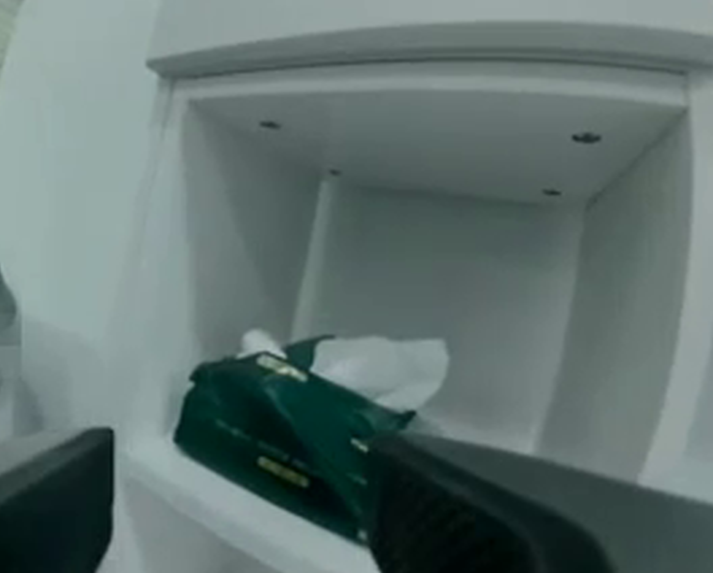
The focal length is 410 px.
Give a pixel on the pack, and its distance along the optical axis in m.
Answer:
(279, 439), 0.223 m

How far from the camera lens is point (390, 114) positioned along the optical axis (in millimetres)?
215

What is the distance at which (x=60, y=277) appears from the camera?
606mm

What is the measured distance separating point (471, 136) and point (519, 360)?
227 millimetres

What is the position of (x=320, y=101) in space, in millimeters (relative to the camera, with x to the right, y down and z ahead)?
(-16, -99, 207)

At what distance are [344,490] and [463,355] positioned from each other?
0.215m

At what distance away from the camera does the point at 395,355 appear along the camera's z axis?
0.246 meters

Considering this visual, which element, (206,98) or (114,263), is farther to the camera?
(114,263)

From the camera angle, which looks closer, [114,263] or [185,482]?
[185,482]

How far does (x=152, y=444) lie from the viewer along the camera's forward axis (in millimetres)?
244

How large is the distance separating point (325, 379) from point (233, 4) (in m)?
0.218

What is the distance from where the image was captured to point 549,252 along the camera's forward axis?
14.71 inches

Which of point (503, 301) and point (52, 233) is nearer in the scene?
point (503, 301)

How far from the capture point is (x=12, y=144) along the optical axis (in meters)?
0.701

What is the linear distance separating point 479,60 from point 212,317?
23.5cm

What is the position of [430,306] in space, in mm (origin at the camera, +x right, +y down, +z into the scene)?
(71, 20, 408)

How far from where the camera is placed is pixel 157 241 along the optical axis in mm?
224

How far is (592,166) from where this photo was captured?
24.4cm
